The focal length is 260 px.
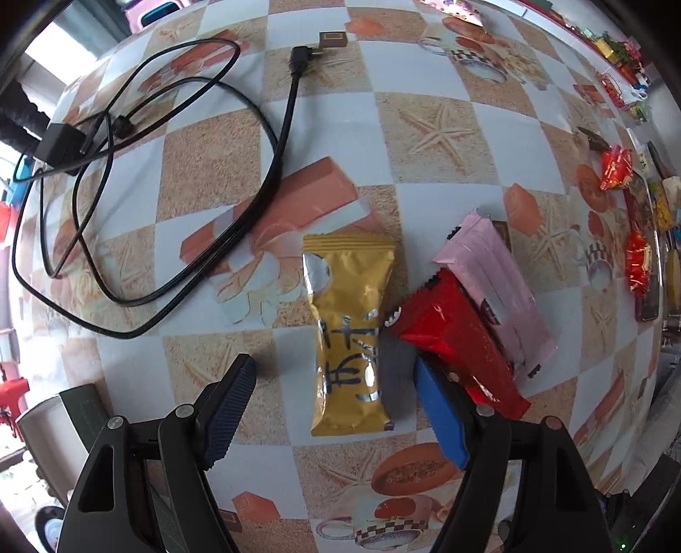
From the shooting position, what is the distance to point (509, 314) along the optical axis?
0.105 m

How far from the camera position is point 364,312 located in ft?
0.348

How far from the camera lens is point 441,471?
0.118 m

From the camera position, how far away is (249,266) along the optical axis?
0.392ft

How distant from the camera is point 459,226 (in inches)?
4.65

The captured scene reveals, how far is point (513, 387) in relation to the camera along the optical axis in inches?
4.07

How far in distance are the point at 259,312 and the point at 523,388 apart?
15.5 centimetres

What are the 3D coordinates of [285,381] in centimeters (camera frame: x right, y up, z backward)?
(-2.4, -4.4, -11.9)

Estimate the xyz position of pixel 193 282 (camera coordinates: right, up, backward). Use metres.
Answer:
(-0.070, 0.003, -0.116)

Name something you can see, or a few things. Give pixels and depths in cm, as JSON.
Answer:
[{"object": "patterned counter", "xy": [426, 85], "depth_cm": 12.0}]

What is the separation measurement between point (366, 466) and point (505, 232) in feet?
0.483

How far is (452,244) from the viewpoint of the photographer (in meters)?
0.111

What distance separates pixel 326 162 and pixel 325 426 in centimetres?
12.6

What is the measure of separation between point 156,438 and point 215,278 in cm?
8.0

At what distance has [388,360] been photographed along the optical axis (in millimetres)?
119
